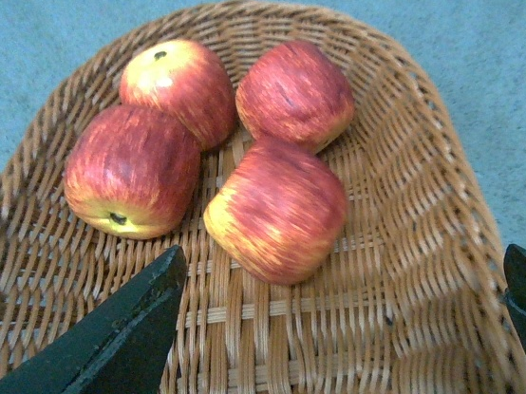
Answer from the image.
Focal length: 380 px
Question: Does one of the apples stretch wider than 4.8 cm? (yes/no)
Answer: Yes

Question: How far does the camera sit from the apples (cm)?
Answer: Approx. 17.2 cm

